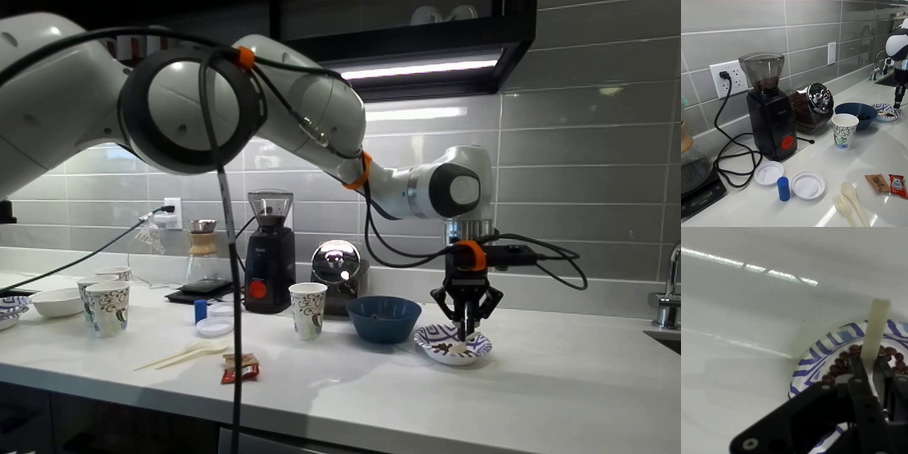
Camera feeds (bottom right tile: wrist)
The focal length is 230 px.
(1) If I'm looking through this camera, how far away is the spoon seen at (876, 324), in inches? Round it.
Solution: around 6 inches
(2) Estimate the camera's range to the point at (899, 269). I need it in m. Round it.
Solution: around 0.19 metres
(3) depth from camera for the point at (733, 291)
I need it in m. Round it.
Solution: around 0.22 metres
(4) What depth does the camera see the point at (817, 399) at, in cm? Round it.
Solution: around 11 centimetres
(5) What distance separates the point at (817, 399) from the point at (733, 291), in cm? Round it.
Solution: around 15 centimetres
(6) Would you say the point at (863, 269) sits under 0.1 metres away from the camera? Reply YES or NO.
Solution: NO
